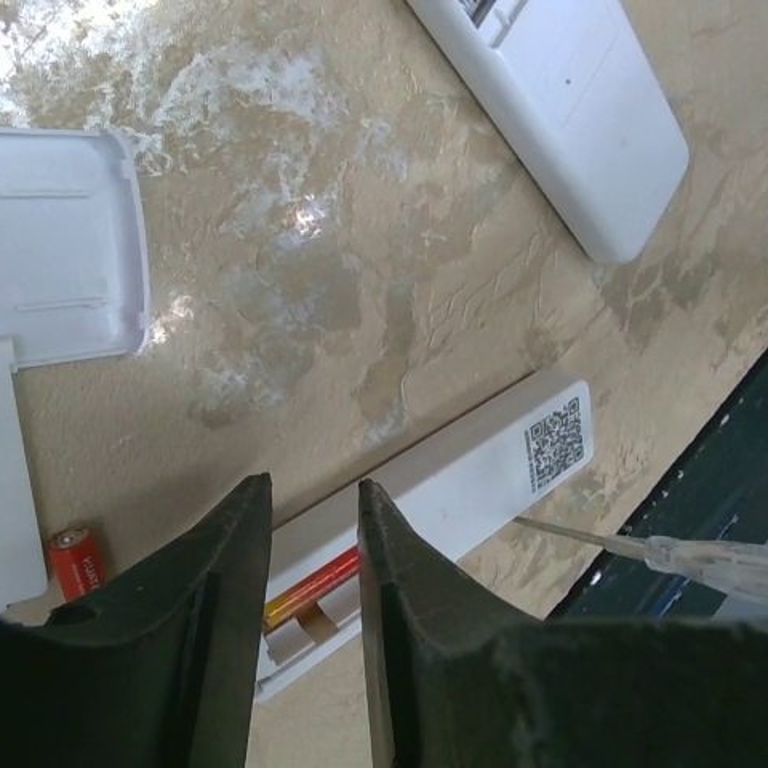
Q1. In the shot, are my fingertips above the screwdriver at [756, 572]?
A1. yes

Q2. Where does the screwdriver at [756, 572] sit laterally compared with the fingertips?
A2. right: 9.6 cm

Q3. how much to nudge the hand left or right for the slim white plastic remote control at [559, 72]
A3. right: 7.1 cm

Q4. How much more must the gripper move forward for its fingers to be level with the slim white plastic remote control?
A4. about 11.0 cm

